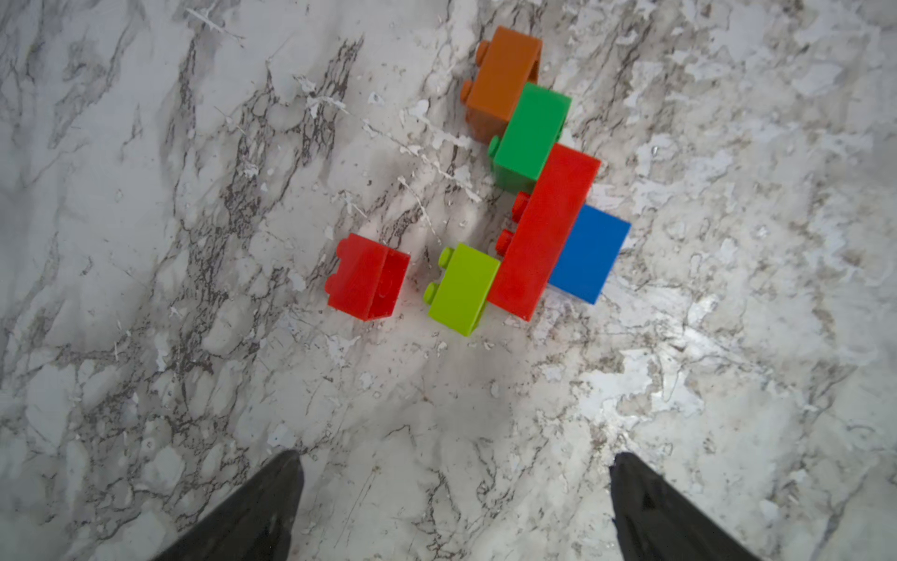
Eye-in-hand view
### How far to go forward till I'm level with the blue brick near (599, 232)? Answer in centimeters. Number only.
5.3

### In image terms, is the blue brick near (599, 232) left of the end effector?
no

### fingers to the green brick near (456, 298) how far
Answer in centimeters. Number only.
5.6

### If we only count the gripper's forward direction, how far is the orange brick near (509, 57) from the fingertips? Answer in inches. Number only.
3.4

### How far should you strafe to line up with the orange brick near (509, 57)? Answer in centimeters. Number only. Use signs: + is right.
2.2

